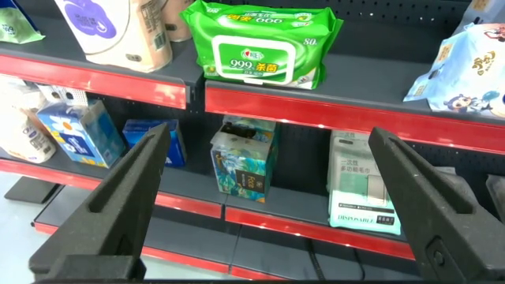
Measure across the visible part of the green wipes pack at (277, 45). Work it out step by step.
Real size ≈ 18.6 cm
Edge pixels: (194, 40), (328, 49)
Size in the image = √((328 - 194)² + (49 - 40)²) = 134 px
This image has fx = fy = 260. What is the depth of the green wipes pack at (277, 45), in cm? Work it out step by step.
Depth = focal length × real size / size in the image = 260 × 18.6 / 134 = 36.1 cm
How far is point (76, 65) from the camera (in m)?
0.445
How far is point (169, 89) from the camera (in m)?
0.415
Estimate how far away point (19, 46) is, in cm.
47.5
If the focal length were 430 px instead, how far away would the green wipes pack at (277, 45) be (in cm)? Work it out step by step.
Depth = focal length × real size / size in the image = 430 × 18.6 / 134 = 59.7 cm
